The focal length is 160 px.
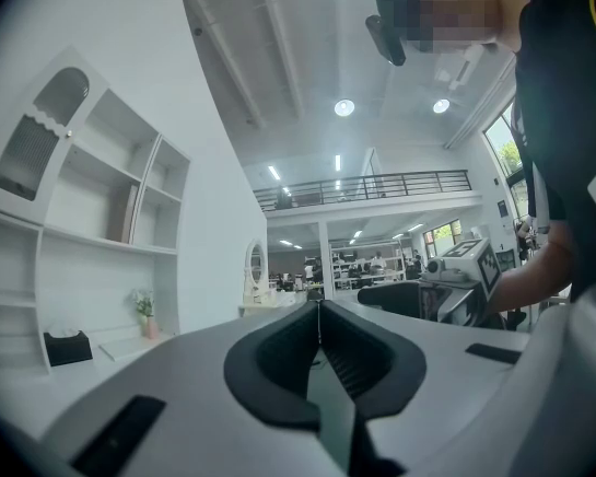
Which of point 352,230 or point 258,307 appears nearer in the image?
point 258,307

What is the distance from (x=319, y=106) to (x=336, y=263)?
5.257 metres

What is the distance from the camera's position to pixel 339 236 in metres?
6.036

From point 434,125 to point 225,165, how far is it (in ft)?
24.593

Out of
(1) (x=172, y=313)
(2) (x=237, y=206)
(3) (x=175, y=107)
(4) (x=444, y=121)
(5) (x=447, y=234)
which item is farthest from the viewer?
(5) (x=447, y=234)

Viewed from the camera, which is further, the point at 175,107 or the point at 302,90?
the point at 302,90

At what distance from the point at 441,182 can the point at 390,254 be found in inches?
125.32

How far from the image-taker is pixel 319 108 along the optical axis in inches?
180.54

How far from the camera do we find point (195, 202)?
1338mm

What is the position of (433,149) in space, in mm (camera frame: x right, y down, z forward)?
(5274, -3408, 4635)

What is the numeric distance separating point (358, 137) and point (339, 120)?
920 millimetres

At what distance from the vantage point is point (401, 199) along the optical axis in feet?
14.284

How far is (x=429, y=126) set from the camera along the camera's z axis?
172.96 inches

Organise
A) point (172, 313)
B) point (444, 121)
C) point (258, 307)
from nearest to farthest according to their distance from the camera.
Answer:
point (172, 313) < point (258, 307) < point (444, 121)

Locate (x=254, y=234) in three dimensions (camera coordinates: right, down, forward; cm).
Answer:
(-69.6, -5.5, 260.3)

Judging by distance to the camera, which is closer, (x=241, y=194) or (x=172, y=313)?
(x=172, y=313)

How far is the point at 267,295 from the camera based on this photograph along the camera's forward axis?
2299 millimetres

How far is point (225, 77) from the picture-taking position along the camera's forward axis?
3543 mm

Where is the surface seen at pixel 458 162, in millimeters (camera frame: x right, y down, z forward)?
(6240, -2842, 4282)

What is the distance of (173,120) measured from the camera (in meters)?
0.988

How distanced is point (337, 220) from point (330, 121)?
3.617 metres

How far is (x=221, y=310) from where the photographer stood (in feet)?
5.156

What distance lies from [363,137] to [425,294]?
6.580m
